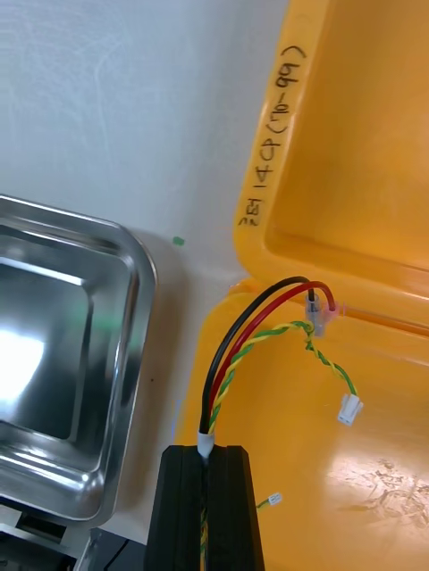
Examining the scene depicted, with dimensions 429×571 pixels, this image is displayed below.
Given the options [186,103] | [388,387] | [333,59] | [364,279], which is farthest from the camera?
[388,387]

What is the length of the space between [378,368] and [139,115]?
0.769 feet

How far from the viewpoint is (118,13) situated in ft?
0.707

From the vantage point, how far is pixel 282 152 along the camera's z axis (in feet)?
0.515

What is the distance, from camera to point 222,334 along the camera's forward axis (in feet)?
0.599

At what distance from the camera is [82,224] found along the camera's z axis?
220 millimetres

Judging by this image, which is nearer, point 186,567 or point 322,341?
point 186,567

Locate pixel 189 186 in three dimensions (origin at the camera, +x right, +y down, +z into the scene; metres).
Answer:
(-0.012, -0.066, 0.235)

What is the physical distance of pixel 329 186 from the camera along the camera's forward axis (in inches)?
8.59

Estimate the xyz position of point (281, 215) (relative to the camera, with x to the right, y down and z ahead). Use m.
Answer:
(0.048, -0.045, 0.227)

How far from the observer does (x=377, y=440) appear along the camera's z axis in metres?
0.255

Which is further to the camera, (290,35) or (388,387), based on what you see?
(388,387)

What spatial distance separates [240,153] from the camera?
0.738 ft

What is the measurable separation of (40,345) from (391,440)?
278mm

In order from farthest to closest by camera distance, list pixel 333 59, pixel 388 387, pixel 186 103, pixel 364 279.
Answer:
pixel 388 387 → pixel 186 103 → pixel 333 59 → pixel 364 279

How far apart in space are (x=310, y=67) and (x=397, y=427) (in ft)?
0.783

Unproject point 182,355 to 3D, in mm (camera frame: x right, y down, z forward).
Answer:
(-18, 53, 268)

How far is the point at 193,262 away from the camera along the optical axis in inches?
9.77

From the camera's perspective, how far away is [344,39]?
0.198 metres

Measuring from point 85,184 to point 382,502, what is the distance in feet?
1.065

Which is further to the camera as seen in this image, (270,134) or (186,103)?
(186,103)

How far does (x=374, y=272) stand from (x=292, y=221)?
6.3 cm

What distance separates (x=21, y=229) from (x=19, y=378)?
5.04 inches
